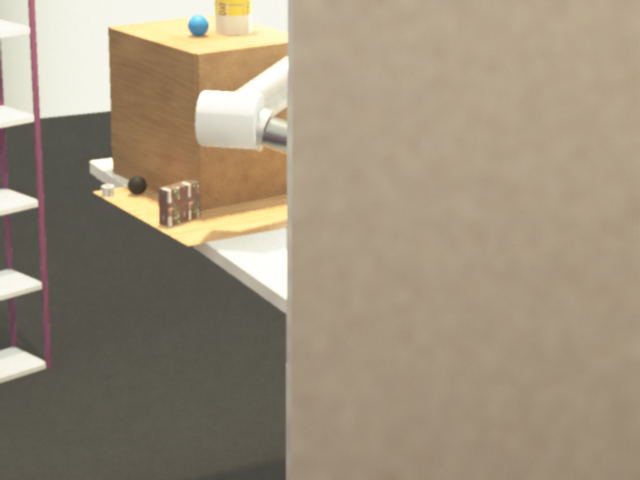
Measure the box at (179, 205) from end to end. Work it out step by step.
True size ≈ 7.9 cm
Edges: (178, 182), (180, 222)
Size in the image = √((180 - 178)² + (222 - 182)²) = 40 px
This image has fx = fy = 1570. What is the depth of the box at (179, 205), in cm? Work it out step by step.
Distance = focal length × true size / size in the image = 1570 × 7.9 / 40 = 310.1 cm
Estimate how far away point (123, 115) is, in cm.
334.3
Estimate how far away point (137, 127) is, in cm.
330.3
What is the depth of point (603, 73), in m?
2.811
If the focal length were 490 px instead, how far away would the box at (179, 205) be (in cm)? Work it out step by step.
Distance = focal length × true size / size in the image = 490 × 7.9 / 40 = 96.8 cm
